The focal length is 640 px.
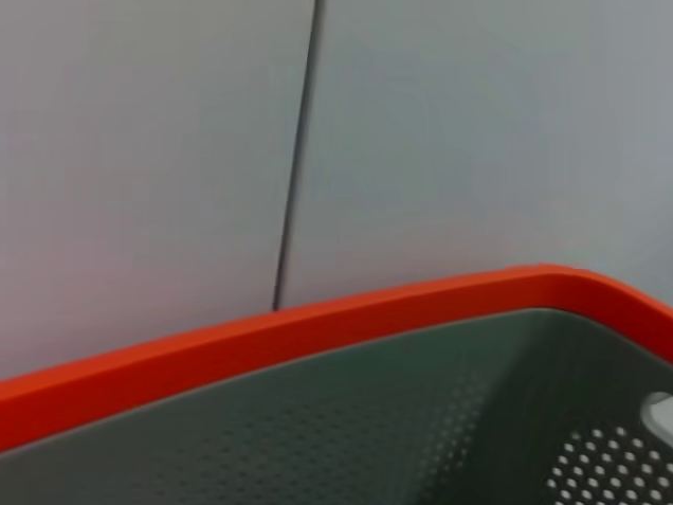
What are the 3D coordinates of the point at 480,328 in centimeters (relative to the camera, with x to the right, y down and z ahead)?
(7.6, 4.0, 34.0)

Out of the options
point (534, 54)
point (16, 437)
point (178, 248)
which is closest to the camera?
point (16, 437)

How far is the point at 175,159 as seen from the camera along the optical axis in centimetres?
24.4

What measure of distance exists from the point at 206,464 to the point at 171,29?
0.594 feet

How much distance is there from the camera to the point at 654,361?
33.7cm

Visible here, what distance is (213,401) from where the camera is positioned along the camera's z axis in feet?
0.879

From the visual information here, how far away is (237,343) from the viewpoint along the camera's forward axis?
0.259 meters

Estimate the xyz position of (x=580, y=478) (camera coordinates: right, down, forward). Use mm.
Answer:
(142, 131, 380)

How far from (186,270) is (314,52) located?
0.103 m

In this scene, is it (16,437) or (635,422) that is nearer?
(16,437)

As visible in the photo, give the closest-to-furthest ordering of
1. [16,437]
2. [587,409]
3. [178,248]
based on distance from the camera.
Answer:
[16,437] < [178,248] < [587,409]

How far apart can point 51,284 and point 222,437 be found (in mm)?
98

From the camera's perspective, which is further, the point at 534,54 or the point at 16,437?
the point at 534,54

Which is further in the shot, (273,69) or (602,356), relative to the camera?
(602,356)

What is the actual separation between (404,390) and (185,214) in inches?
5.88

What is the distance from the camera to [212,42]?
0.230m

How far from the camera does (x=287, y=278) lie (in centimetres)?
30.1

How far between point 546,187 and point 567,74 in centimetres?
6.5

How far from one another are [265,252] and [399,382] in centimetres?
10.1

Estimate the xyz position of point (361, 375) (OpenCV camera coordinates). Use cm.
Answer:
(1.2, 5.9, 31.0)

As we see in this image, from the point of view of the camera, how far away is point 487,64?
0.299 m

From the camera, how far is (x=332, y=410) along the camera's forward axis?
31.2 cm

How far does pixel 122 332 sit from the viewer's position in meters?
0.271
